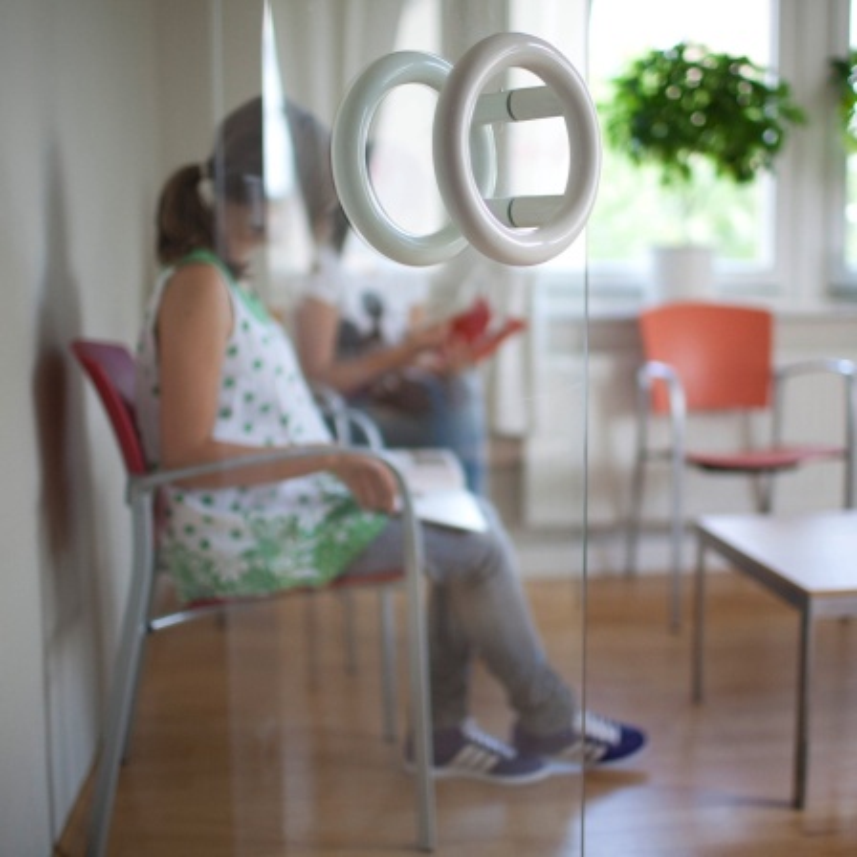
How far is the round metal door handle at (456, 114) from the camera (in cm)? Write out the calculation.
Edges: (518, 32), (520, 267)
Actual span ≈ 18.6 cm
Apparent span = √((520 - 518)² + (267 - 32)²) = 235 px
Focal length ≈ 1200 px
Distance = focal length × actual span / apparent span = 1200 × 18.6 / 235 = 95.0 cm
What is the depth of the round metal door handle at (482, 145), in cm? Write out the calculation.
Edges: (413, 51), (413, 267)
Actual span ≈ 18.8 cm
Apparent span = 267 - 51 = 216 px
Distance = focal length × actual span / apparent span = 1200 × 18.8 / 216 = 104.4 cm
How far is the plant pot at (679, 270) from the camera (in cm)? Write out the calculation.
Edges: (653, 273), (713, 273)
Actual span ≈ 15.8 cm
Apparent span = 713 - 653 = 60 px
Distance = focal length × actual span / apparent span = 1200 × 15.8 / 60 = 316.0 cm
